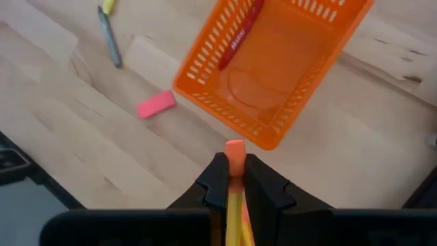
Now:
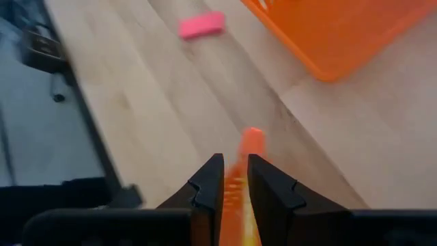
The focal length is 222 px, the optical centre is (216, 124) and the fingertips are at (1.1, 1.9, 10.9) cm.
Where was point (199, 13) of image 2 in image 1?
[151, 94]
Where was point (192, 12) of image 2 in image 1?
[144, 94]
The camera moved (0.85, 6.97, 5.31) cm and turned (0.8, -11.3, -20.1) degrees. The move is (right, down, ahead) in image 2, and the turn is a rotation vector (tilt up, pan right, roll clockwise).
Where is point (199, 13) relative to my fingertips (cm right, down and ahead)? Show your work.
In image 1: (151, 94)
Lens distortion: small
Without the rotation = (151, 94) rotated by (-0.8, 11.3, 20.1) degrees = (209, 86)
Disparity in y = 86 - 13 = 73 px
Pixels from centre = 86 - 124 = -38 px
Depth = (focal length * move down - pixels from centre * move ahead) / disparity = (222 * 6.97 - (-38) * 5.31) / 73 = (1547.34 - (-201.78)) / 73 = 1749.12 / 73 = 24.0 cm
Right of the camera ~ -1.9 cm
Down from the camera ~ -12.2 cm
Offset = (right, down, depth) - fingertips = (-1.9, -12.2, 24.0) - (1.1, 1.9, 10.9) = (-3.0, -14.1, 13.1) cm
Is that point where the fingertips would close? no
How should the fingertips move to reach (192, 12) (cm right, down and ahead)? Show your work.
In image 1: (144, 94)
Lens distortion: small
Without the rotation = (144, 94) rotated by (-0.8, 11.3, 20.1) degrees = (203, 84)
Disparity in y = 84 - 12 = 72 px
Pixels from centre = 84 - 124 = -40 px
Depth = (focal length * move down - pixels from centre * move ahead) / disparity = (222 * 6.97 - (-40) * 5.31) / 72 = (1547.34 - (-212.4)) / 72 = 1759.74 / 72 = 24.4 cm
Right of the camera = (x - centre x) * depth / focal length = (192 - 216) * 24.4 / 222 = -2.6 cm
Down from the camera = (y - centre y) * depth / focal length = (12 - 124) * 24.4 / 222 = -12.3 cm
Offset = (right, down, depth) - fingertips = (-2.6, -12.3, 24.4) - (1.1, 1.9, 10.9) = (-3.7, -14.2, 13.5) cm
Is that point where the fingertips would close? no
